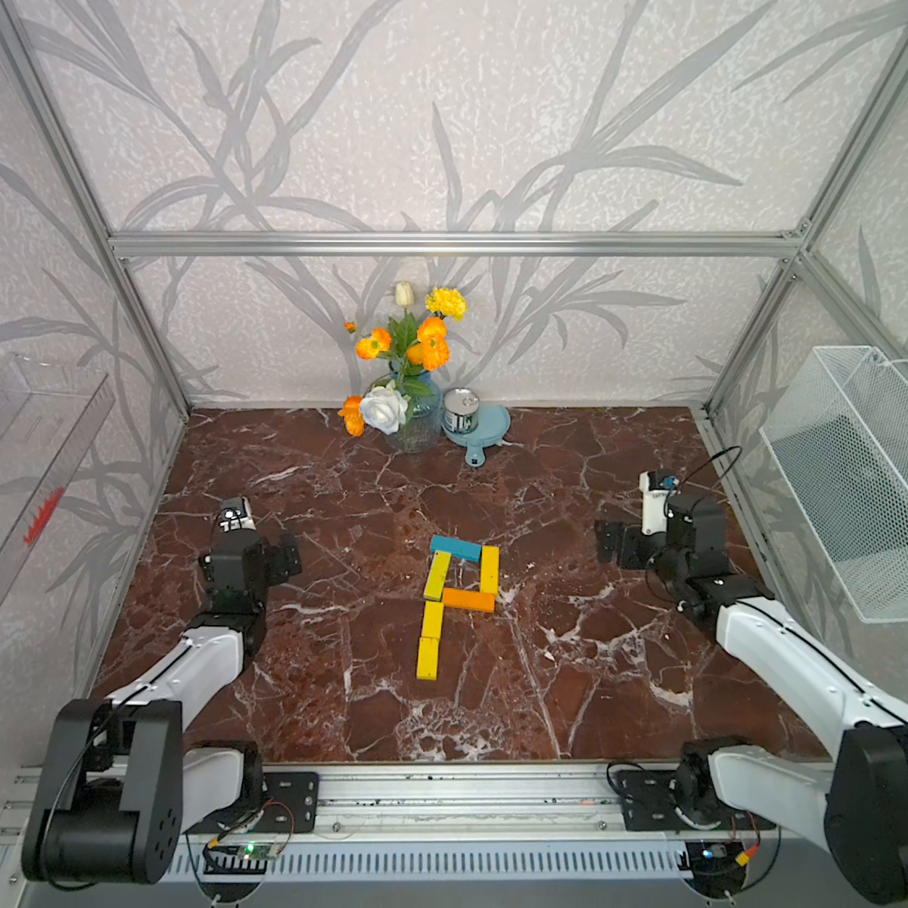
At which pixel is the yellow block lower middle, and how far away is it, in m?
(433, 611), 0.917 m
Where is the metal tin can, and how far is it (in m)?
(462, 405), 1.162 m
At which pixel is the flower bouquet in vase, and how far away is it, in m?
(402, 407), 0.848 m
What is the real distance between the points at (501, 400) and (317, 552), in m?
0.532
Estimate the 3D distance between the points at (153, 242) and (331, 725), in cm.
84.0
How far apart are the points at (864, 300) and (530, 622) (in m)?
0.725
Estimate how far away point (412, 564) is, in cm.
99.1
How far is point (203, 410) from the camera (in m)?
1.244
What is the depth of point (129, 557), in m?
1.057
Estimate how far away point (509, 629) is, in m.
0.911
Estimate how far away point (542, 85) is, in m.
0.801
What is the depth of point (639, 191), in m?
0.920
